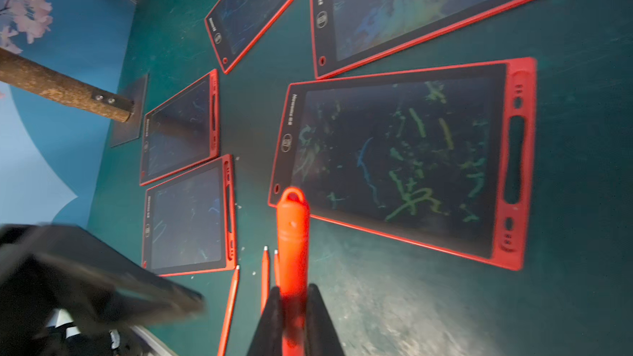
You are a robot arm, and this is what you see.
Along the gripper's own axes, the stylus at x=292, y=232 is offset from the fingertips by 0 centimetres to the right, 3 centimetres up and 0 centimetres forward.
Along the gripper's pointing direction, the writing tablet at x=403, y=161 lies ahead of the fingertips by 13 centimetres.
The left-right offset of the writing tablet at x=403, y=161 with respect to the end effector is 10 centimetres to the right.
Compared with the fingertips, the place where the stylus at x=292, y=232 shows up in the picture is higher.
